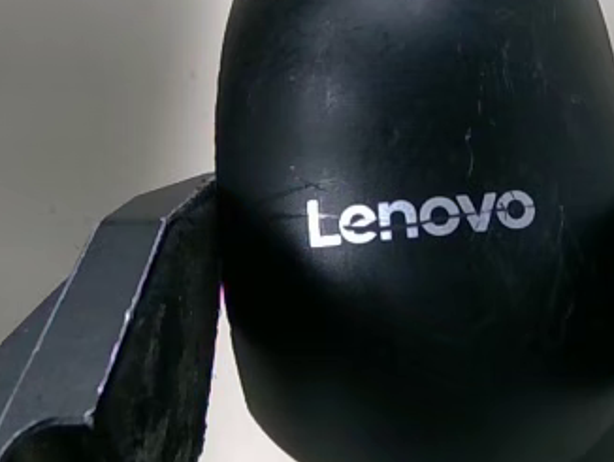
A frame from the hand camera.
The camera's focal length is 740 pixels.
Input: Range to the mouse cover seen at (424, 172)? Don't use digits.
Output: Eighty-four millimetres
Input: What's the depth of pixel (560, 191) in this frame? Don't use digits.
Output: Eighty-four millimetres
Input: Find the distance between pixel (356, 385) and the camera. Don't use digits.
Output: Eighty-four millimetres
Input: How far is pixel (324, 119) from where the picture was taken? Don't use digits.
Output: Eighty-eight millimetres
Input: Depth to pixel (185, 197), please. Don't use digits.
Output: Eighty-eight millimetres
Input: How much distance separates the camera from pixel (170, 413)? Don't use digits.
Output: Seventy-two millimetres
